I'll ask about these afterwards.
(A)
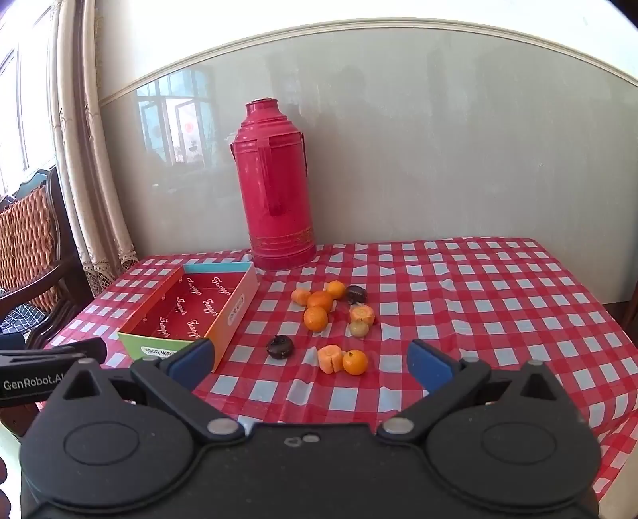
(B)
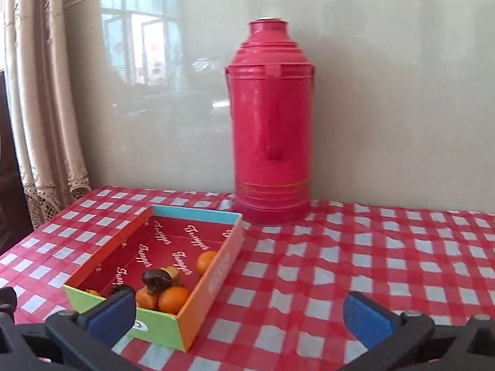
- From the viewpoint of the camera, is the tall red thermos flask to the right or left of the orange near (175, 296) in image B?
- Right
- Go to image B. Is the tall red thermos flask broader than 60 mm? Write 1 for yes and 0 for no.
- 1
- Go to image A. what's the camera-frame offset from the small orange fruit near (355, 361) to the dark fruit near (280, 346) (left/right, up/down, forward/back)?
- 96 mm to the left, 5 mm up, 52 mm forward
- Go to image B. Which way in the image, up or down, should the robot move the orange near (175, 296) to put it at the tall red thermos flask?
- Up
